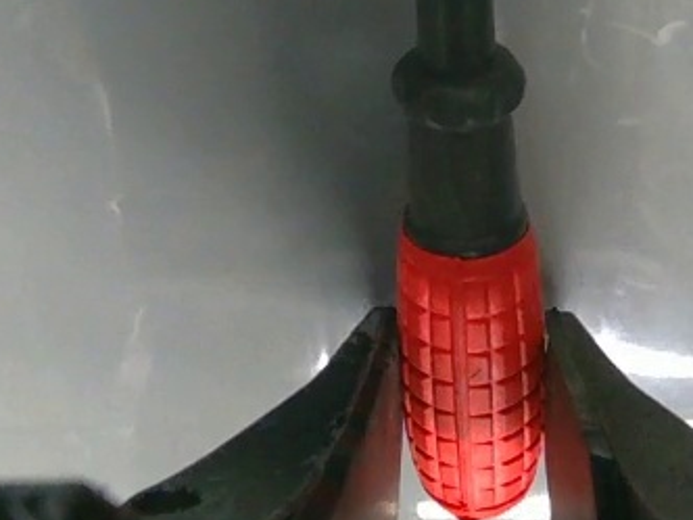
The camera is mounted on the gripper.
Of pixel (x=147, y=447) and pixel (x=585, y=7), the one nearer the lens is pixel (x=585, y=7).
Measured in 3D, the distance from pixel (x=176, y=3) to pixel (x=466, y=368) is 6.7 cm.
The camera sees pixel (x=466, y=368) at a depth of 13.1 cm.
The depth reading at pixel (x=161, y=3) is 13.2 cm.
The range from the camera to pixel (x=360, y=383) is 11.3 cm.
